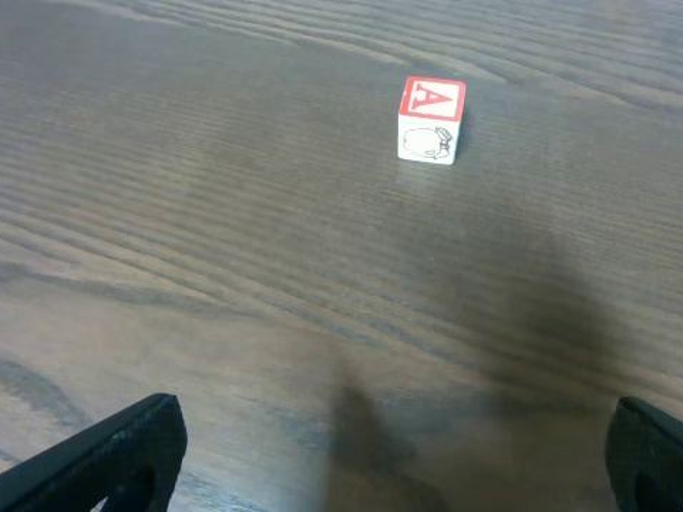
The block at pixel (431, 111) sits 224 mm from the camera.
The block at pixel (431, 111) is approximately 30 mm in width.
